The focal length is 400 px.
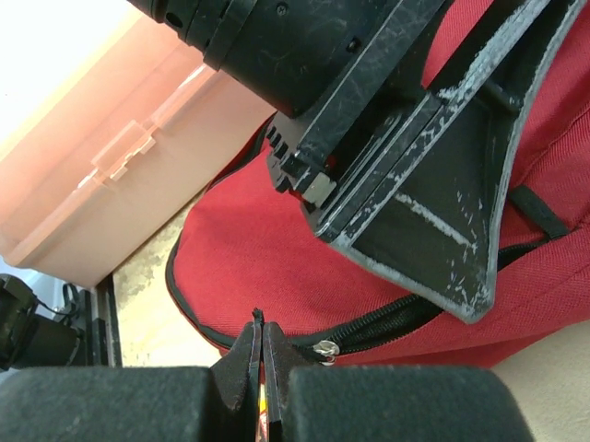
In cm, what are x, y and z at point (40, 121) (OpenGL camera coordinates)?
(-27.1, 10.6, -40.6)

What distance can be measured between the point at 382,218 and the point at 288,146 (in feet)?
0.124

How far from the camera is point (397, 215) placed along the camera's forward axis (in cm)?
13.1

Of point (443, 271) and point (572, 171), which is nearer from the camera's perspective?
point (443, 271)

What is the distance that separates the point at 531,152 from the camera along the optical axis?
0.720 ft

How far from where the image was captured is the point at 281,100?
0.133 metres

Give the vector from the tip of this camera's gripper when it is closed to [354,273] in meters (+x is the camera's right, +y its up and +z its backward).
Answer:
(0.041, 0.012, -0.057)

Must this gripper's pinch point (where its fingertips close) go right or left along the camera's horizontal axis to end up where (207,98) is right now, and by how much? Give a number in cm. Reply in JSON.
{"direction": "left", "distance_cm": 8.7}

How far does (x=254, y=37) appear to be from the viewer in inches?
4.71

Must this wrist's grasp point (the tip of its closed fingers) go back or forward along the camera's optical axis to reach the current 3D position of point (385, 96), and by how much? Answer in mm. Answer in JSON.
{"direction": "back", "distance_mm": 20}

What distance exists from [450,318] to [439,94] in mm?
92

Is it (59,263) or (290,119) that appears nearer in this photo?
(290,119)

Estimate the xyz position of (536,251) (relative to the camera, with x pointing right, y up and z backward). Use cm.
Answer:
(10.3, -1.3, -17.7)

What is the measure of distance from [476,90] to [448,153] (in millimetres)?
23

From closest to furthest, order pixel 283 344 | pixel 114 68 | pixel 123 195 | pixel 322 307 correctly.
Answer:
pixel 283 344 → pixel 322 307 → pixel 114 68 → pixel 123 195

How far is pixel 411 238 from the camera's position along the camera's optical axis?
0.446 ft

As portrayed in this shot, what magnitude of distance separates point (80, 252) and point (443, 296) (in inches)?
18.67

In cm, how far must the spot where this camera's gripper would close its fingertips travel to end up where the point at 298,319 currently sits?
5.3

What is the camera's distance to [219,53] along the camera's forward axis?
0.410ft

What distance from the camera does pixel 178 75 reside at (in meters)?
0.430

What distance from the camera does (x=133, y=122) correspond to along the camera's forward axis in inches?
16.77

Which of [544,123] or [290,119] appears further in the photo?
[544,123]

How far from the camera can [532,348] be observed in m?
0.228

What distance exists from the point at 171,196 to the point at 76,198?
0.111m

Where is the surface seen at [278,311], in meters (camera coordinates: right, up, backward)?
(-0.009, -0.046, -0.203)

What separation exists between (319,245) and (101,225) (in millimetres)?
362

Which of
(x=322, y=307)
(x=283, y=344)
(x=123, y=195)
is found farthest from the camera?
(x=123, y=195)
